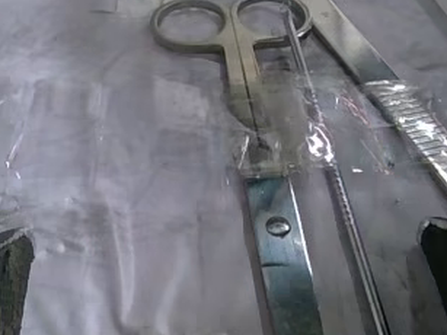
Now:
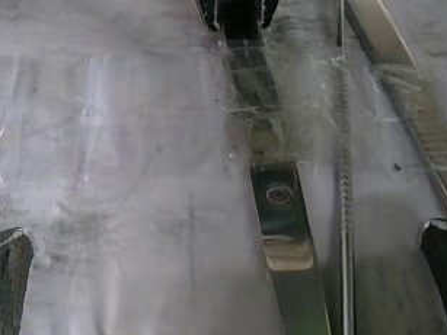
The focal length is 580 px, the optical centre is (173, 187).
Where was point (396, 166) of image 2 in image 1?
[391, 163]
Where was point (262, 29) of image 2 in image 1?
moved
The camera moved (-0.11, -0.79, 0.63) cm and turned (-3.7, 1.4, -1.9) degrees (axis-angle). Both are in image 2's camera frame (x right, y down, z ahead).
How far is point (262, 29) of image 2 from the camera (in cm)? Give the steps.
In image 1: it moved, so can't triangulate
Estimated depth ~ 13.7 cm
